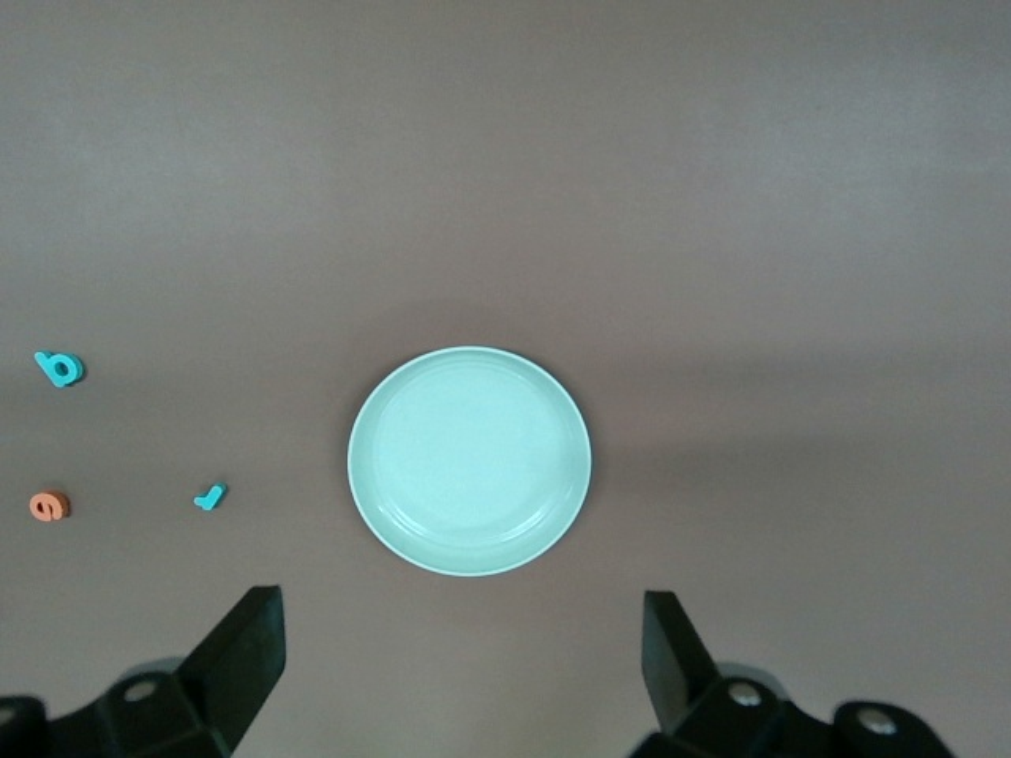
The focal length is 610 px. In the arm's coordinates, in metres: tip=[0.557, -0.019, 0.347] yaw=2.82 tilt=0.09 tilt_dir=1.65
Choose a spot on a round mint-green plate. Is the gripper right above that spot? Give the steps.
Round mint-green plate: at (468, 450)
Where the gripper would land: (477, 373)
Error right in the image ≈ -0.009 m
Error up in the image ≈ -0.067 m
Image right, in the arm's axes = (cos(yaw), sin(yaw)) = (cos(2.82), sin(2.82)) = (-0.949, 0.316)
Image up, in the arm's axes = (-sin(yaw), cos(yaw)) = (-0.316, -0.949)
Move = error right × image right + error up × image up = -0.009 × (-0.949, 0.316) + (-0.067) × (-0.316, -0.949) = (0.030, 0.061) m
Goal = tip + move = (0.557, -0.019) + (0.030, 0.061) = (0.587, 0.042) m
Distance to move = √(0.030² + 0.061²) = 0.068 m
Lined up (within 0.02 m)? 0.068 ≥ 0.02, so no
